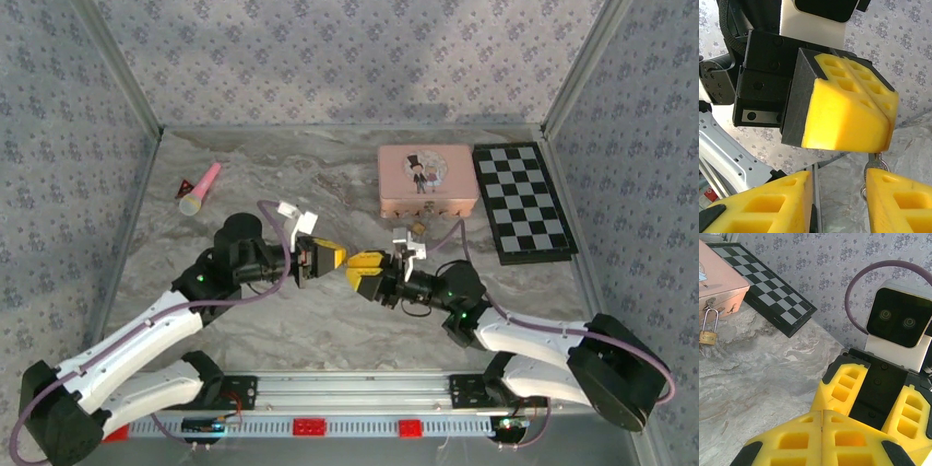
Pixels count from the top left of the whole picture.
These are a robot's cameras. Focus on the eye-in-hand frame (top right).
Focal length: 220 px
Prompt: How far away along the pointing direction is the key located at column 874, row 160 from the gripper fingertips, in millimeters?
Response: 9

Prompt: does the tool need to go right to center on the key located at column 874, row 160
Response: yes

